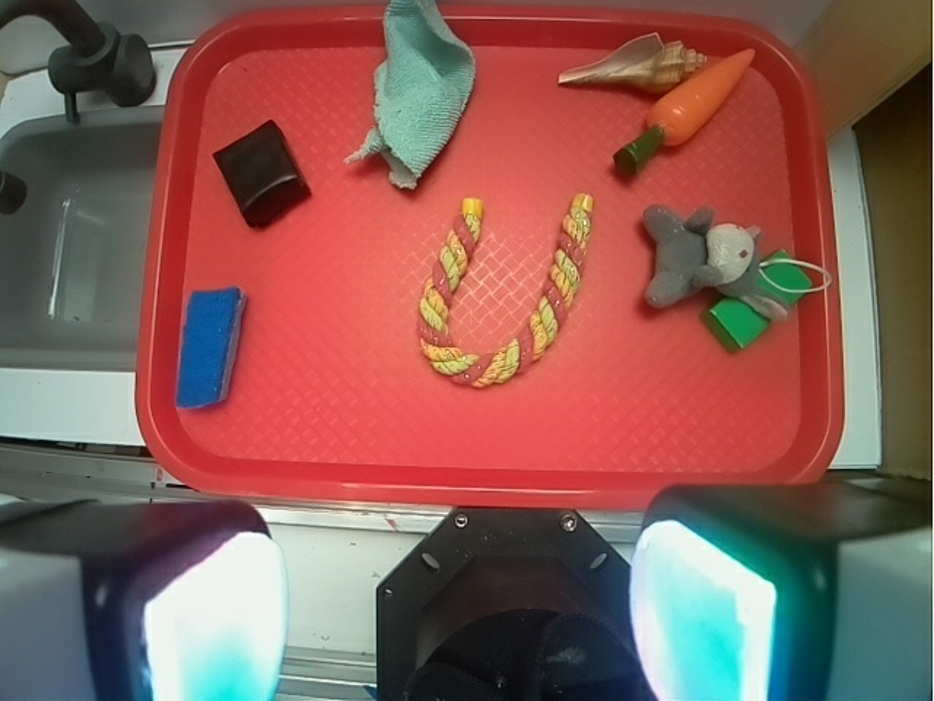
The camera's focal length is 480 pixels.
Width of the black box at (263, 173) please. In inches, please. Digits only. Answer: 1.6
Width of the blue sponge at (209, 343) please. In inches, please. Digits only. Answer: 1.3
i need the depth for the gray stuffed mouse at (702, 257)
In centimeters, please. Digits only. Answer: 25.9
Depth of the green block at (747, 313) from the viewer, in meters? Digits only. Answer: 0.267
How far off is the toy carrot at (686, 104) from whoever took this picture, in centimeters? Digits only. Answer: 26.6
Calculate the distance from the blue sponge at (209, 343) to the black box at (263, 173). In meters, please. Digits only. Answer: 0.102
